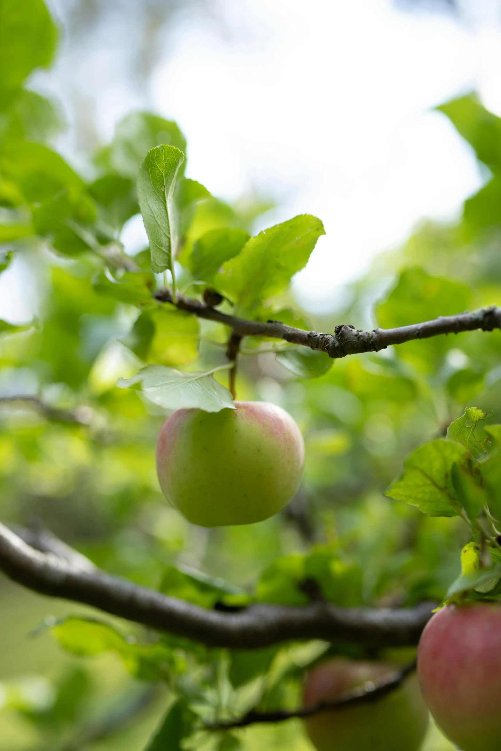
Measure how far the pale underside of leaf seen at (181,389) and the green leaf seen at (160,204) are from each other. I need it in centimeters.
8.9

Width of the apple stem seen at (233,360) please. I need it in centimeters.
0.4

Looking at the green apple seen at (230,463), how wide is it, in centimeters?
7.0

What distance separates the green apple seen at (230,463) from the apple stem seen at (233,360), in centimeters?
7.0

The green leaf seen at (160,204): how long, in centimeters?
5.8

